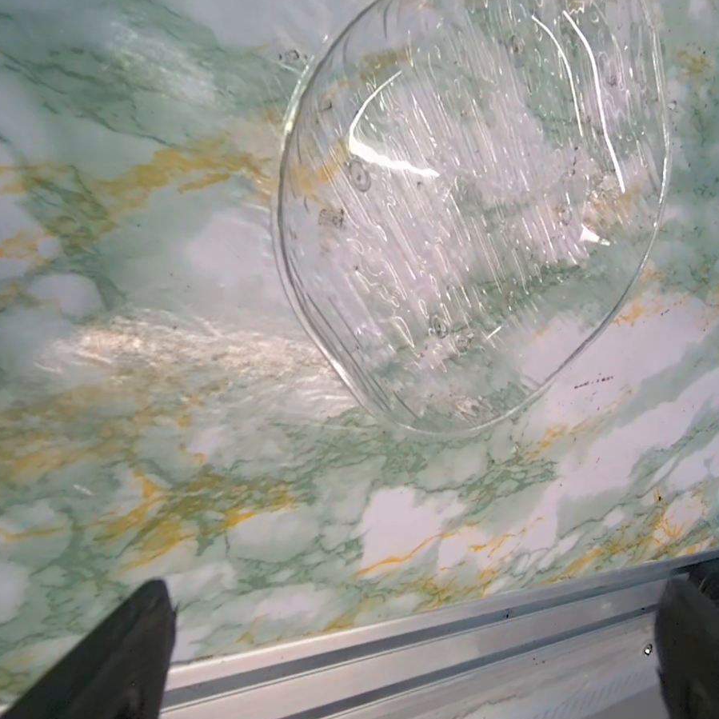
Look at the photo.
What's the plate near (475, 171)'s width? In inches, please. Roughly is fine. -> 7 in
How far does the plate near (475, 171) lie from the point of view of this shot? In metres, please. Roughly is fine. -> 0.18 m
